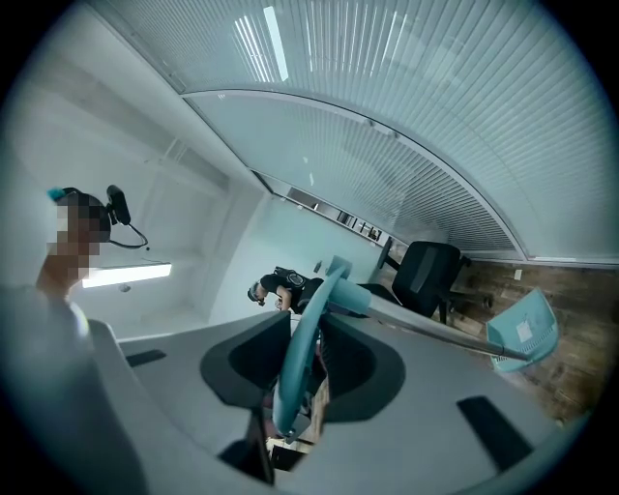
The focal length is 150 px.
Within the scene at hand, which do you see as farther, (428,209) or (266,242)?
(266,242)

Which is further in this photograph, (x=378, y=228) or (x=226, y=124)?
(x=378, y=228)

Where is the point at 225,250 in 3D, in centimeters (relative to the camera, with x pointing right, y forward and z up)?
(-161.5, 258.6, -15.2)

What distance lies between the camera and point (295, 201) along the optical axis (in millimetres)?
2461

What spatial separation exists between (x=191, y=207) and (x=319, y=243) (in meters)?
2.419

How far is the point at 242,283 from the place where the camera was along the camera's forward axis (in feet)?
8.186

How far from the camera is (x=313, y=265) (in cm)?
239.2

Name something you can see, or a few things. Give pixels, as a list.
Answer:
- pan [522,334]

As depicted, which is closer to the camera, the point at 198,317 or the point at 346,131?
the point at 346,131

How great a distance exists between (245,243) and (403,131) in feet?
8.673

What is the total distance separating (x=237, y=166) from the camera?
67.14 inches

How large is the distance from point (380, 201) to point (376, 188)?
0.155 meters

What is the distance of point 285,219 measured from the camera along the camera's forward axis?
246.8 centimetres

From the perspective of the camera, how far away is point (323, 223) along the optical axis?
2.405 meters

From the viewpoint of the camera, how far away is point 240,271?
2.510m

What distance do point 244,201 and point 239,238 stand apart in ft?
2.321

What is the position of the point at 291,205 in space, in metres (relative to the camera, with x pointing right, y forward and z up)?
(-0.315, 2.471, 0.651)

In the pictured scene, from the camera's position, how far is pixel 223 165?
1954 mm
